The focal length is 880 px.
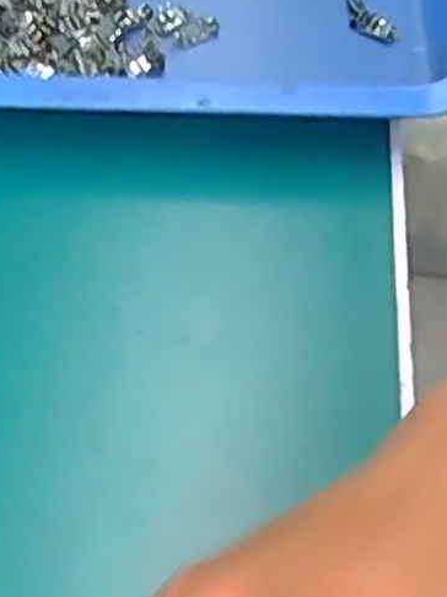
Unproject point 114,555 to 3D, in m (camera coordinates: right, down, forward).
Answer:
(-0.057, 0.135, 0.473)

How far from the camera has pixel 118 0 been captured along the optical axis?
0.446 metres

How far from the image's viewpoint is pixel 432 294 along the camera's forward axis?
3.798ft

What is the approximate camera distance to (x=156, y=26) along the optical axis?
1.459 feet

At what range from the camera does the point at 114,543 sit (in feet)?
1.553

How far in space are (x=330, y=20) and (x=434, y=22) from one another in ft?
0.174

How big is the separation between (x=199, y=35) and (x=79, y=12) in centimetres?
6.2

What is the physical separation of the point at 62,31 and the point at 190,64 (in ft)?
0.220

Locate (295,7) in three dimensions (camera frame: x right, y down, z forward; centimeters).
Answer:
(3.8, -15.3, 45.9)

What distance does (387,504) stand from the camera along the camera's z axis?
0.195 metres

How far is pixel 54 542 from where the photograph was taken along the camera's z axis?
46.2 cm

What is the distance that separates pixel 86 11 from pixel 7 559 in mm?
279

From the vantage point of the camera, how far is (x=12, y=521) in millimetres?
455

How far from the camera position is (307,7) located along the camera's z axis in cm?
46.0

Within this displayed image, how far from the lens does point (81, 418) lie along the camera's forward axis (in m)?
0.473

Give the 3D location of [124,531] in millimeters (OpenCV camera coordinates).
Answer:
(-53, 123, 476)

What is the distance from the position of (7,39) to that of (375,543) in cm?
33.8
